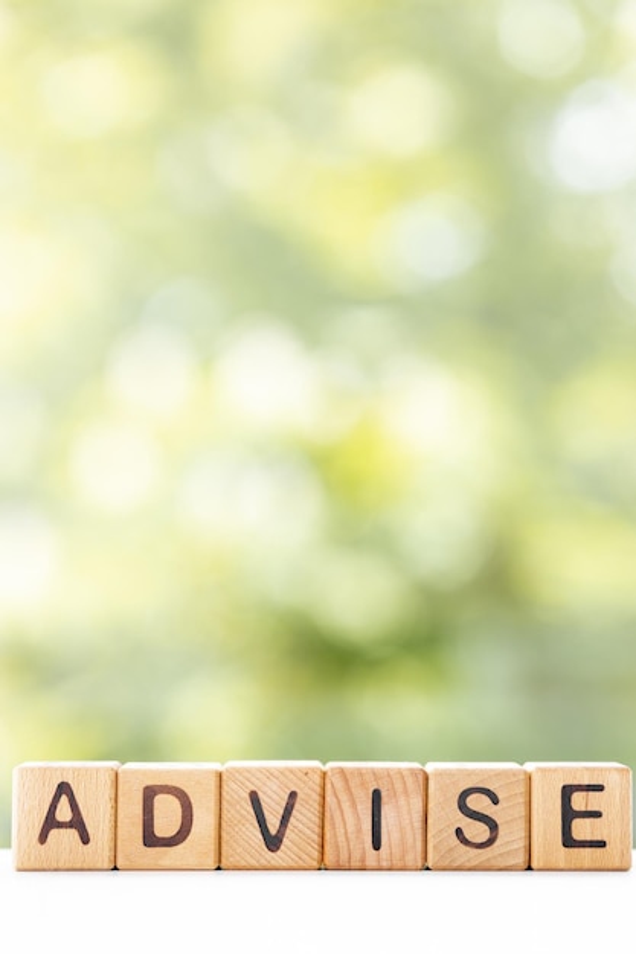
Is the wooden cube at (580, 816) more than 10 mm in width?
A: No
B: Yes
B

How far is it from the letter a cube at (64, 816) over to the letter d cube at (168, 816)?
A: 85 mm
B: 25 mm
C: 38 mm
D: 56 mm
B

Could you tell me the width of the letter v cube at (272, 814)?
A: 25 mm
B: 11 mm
A

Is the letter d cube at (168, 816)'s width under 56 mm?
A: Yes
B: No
A

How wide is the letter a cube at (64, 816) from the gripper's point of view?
25 mm

